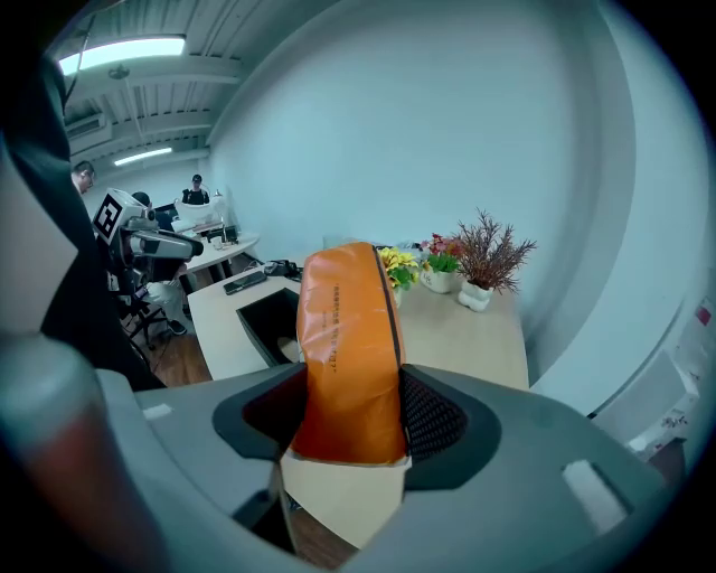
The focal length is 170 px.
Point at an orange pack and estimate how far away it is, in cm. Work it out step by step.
Position in the image: (349, 327)
Edges: (304, 353), (403, 353)
Span in pixels = 403 - 304 = 99 px
True span ~ 5.4 cm
Distance from the camera = focal length * true span / span in pixels = 170 * 5.4 / 99 = 9.3 cm
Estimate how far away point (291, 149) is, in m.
1.198
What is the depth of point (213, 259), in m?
0.841
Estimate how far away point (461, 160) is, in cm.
60.6
